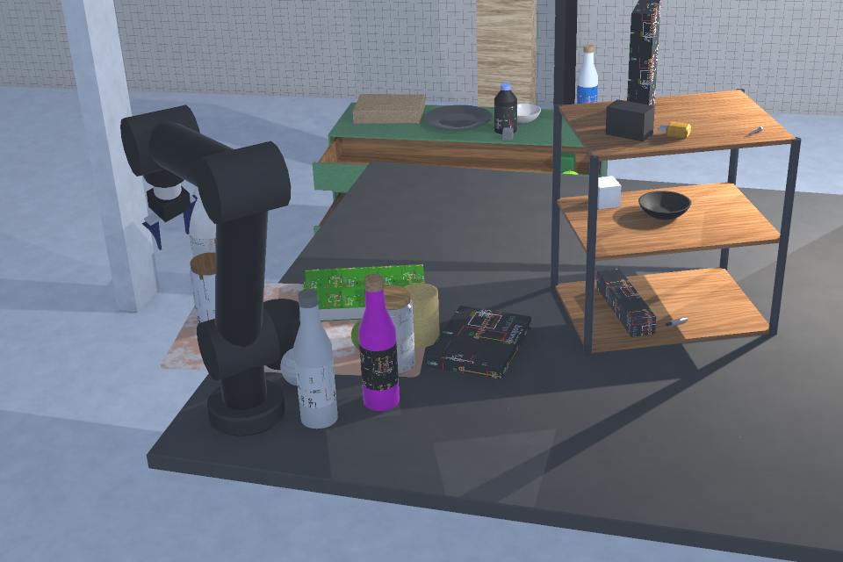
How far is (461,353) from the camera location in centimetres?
203.8

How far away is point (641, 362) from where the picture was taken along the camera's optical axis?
2037 mm

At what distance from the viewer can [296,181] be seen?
4372 millimetres

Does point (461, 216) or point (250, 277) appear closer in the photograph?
point (250, 277)

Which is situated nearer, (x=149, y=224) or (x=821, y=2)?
(x=149, y=224)

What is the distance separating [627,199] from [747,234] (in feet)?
0.79

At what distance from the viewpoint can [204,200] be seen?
164.4 centimetres

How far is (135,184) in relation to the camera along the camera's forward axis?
3460mm

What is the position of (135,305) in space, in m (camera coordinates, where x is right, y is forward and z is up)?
(-0.853, 3.533, -0.072)

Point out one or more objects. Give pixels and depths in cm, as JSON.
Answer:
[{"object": "bottle", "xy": [314, 366], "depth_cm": 184.3}, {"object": "box", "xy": [479, 342], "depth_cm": 206.9}]

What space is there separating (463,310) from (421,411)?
11.61 inches

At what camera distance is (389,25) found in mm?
4946

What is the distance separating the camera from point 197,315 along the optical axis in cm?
219.0

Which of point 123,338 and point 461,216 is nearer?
point 461,216

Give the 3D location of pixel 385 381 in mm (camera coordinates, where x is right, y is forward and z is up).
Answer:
(-57, 1912, -162)

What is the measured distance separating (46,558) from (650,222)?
1.51m

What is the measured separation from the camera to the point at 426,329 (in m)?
2.09

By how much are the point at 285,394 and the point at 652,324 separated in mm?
652
